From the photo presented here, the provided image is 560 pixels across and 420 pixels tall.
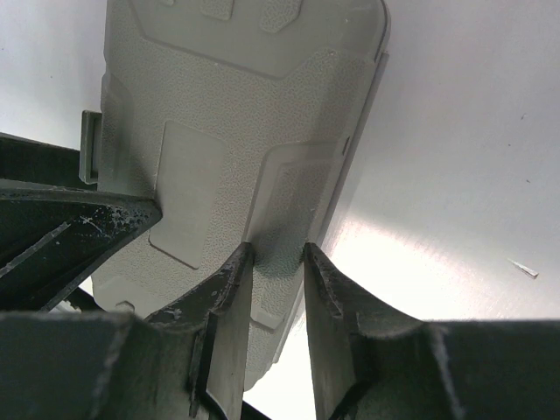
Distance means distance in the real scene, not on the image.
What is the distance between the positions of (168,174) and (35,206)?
0.051 m

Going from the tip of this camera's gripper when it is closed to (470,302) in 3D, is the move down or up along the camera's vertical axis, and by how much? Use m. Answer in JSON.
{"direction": "down", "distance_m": 0.028}

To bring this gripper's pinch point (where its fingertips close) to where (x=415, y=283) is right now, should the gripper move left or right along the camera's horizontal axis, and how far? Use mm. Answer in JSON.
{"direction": "right", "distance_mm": 68}

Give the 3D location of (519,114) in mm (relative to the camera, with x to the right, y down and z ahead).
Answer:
(95, -39, 136)

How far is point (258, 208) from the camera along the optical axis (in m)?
0.137

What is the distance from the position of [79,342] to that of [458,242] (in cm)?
16.1

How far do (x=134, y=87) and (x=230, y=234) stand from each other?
0.252 ft

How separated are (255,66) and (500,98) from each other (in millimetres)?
99

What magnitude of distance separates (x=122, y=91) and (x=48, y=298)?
0.093 m

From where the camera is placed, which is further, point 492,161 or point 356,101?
point 492,161

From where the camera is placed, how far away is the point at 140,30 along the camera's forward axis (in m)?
0.139

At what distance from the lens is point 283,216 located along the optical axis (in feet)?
0.443

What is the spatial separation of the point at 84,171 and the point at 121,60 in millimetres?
58

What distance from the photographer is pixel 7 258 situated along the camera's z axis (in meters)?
0.125

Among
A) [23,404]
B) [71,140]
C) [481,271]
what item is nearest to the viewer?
[23,404]

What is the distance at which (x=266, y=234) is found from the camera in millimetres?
140

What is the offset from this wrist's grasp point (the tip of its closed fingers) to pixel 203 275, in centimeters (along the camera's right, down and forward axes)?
(-3.5, 1.4, 1.1)

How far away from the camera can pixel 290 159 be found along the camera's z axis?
0.414 ft

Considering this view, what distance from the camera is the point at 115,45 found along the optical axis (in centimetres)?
14.5

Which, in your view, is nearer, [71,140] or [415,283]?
[415,283]

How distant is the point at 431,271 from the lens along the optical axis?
166 millimetres

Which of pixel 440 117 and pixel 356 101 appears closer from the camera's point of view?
pixel 356 101

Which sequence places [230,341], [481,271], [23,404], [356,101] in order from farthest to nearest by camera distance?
[481,271], [356,101], [230,341], [23,404]

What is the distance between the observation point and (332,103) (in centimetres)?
11.6

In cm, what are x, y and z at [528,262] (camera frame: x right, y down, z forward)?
(10.8, 2.3, 14.9)

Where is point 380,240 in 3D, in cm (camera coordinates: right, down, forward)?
(4.9, 1.5, 17.2)

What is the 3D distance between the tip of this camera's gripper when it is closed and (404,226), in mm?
64
